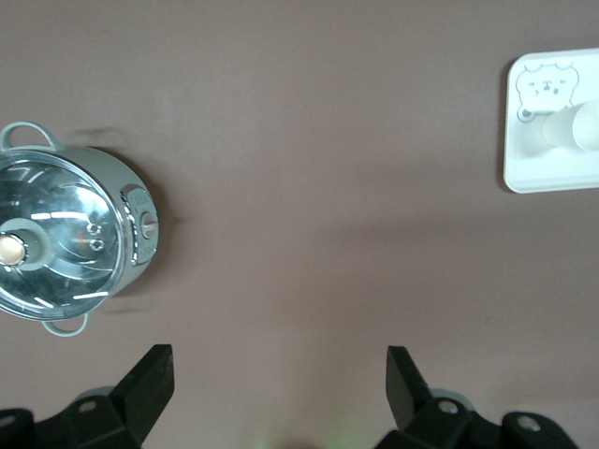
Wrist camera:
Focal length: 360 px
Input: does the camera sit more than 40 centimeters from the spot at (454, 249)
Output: Yes
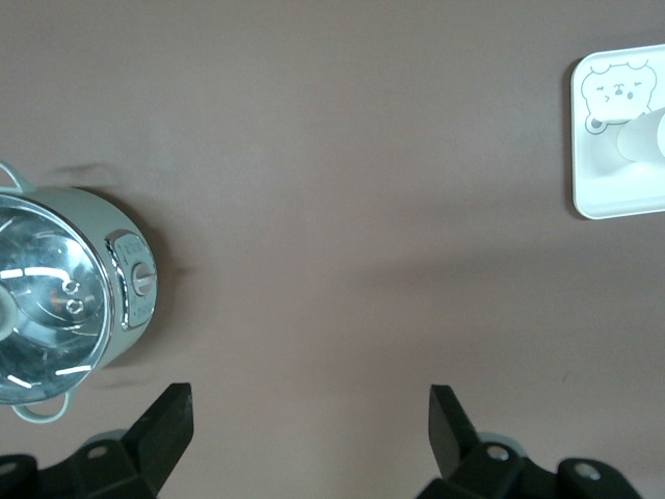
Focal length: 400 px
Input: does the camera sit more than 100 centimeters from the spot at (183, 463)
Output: No
